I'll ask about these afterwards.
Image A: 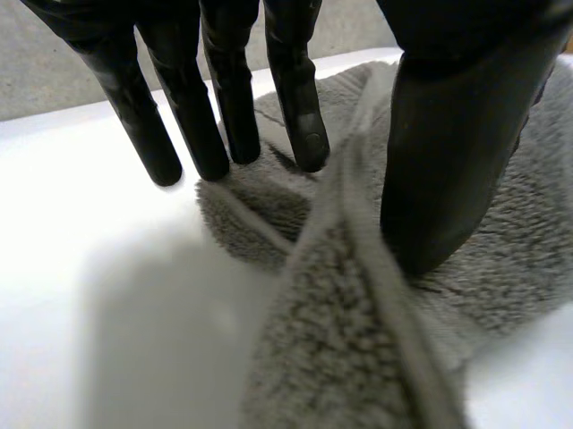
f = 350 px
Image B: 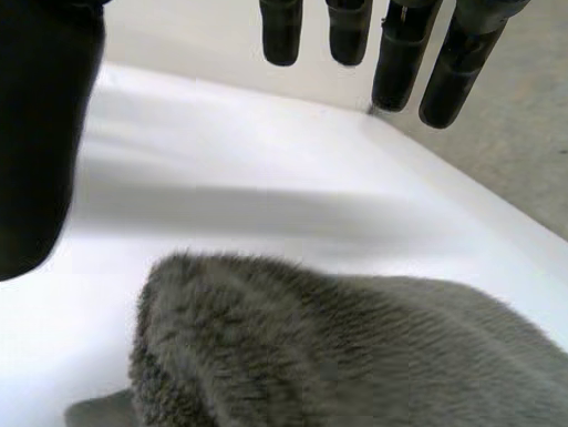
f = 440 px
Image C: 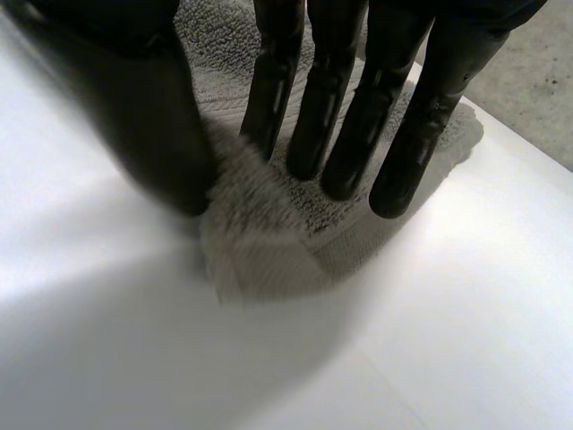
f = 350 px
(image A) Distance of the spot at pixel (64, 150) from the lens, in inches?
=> 15.9
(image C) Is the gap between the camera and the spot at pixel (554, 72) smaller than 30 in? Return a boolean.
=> true
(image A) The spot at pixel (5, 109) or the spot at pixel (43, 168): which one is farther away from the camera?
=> spot at pixel (5, 109)
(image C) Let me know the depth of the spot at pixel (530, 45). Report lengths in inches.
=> 19.4
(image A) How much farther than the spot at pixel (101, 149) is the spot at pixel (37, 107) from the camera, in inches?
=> 6.5
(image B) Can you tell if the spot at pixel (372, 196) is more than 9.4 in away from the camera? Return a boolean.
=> true
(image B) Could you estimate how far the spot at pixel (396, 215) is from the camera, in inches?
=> 19.9
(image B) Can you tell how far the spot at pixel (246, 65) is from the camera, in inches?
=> 27.8
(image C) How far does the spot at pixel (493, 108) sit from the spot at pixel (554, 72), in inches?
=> 3.3
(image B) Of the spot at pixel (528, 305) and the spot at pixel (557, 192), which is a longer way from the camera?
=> spot at pixel (557, 192)
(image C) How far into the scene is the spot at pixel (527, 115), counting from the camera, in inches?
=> 20.2
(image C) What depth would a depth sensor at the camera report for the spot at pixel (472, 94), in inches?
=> 21.8
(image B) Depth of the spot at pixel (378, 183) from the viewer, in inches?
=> 22.2
